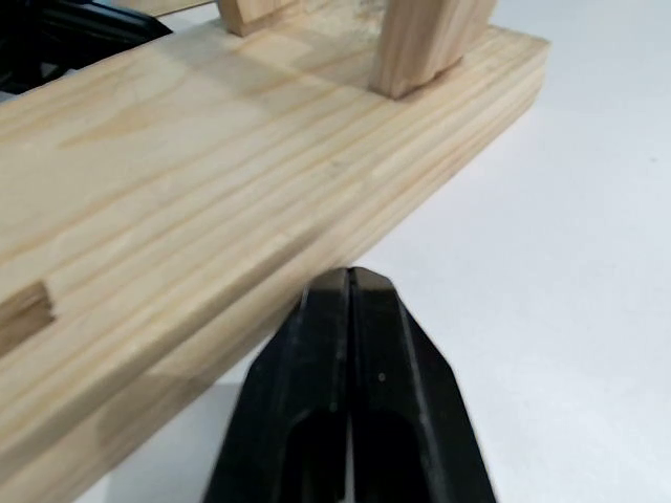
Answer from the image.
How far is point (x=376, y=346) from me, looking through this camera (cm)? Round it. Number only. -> 7
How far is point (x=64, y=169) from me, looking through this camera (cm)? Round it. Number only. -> 10
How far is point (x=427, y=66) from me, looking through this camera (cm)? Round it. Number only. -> 11
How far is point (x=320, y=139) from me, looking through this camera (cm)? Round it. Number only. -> 10
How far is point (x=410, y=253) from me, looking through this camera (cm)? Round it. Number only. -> 11
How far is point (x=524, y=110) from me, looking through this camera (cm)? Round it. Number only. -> 15
